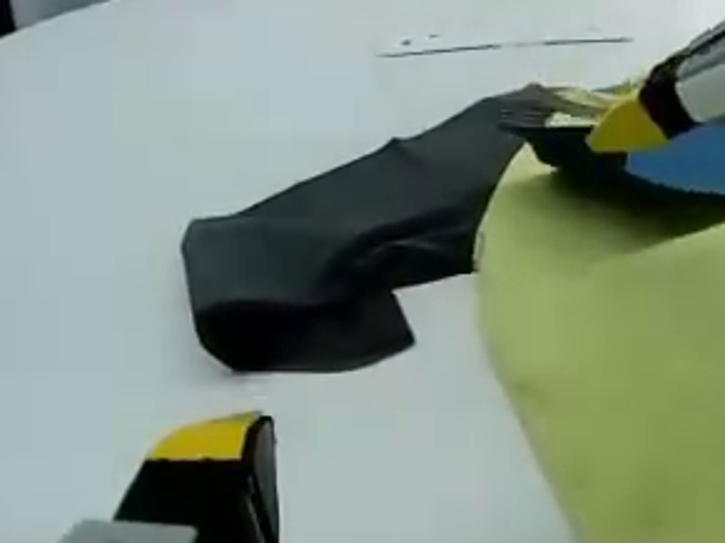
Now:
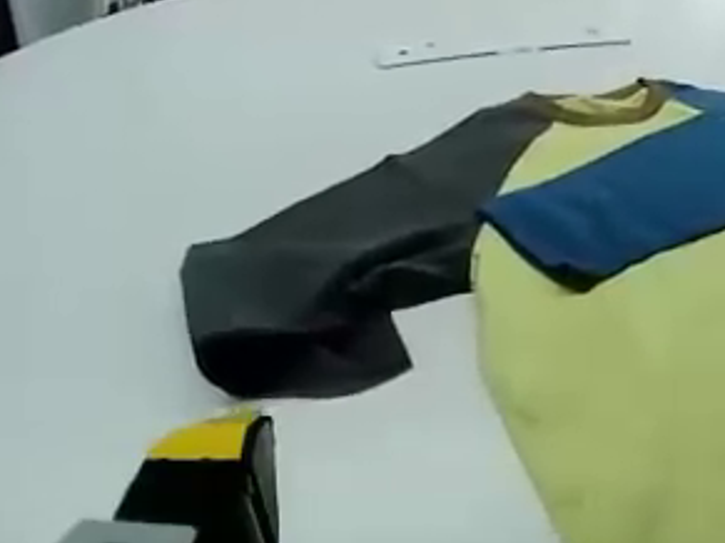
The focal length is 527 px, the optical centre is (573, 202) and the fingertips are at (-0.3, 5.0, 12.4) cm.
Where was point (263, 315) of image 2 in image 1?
[265, 289]
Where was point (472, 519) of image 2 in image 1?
[476, 494]
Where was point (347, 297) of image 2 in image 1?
[350, 273]
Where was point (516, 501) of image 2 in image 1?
[521, 477]
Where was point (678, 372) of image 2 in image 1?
[680, 355]
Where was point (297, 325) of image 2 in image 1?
[300, 298]
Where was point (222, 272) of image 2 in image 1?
[224, 247]
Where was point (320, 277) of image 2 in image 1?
[323, 254]
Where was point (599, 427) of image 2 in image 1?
[602, 406]
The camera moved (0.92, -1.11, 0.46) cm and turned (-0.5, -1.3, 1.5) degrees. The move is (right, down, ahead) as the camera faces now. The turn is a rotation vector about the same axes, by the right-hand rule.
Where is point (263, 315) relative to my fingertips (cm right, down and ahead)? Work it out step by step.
Same point in image 1: (265, 289)
Lens distortion: too large to triangulate
Estimated depth ≈ 21.9 cm
Right of the camera ≈ -15.0 cm
Down from the camera ≈ 5.5 cm
From the fingertips = (right, down, depth) - fingertips = (-15.0, 5.5, 21.9) - (-0.3, 5.0, 12.4) = (-14.7, 0.5, 9.5) cm
Between the fingers? no
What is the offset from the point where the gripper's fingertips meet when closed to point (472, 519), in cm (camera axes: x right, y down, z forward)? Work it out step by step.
Same point in image 1: (476, 494)
Lens distortion: too large to triangulate
Estimated depth ≈ 17.8 cm
Right of the camera ≈ -4.0 cm
Down from the camera ≈ 12.5 cm
From the fingertips = (right, down, depth) - fingertips = (-4.0, 12.5, 17.8) - (-0.3, 5.0, 12.4) = (-3.7, 7.5, 5.4) cm
Between the fingers? no
